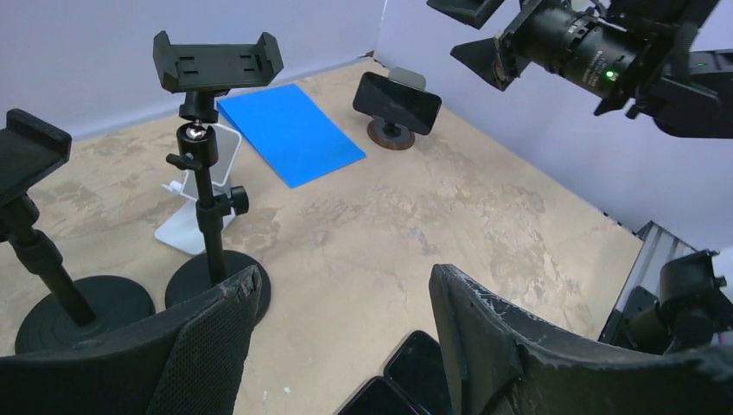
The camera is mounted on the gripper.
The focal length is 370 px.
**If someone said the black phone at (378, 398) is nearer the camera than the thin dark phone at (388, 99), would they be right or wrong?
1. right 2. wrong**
1

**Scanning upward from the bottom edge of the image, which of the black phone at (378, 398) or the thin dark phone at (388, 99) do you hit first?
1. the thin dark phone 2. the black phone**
2

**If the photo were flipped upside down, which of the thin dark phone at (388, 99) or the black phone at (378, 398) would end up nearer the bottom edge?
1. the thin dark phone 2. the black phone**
1

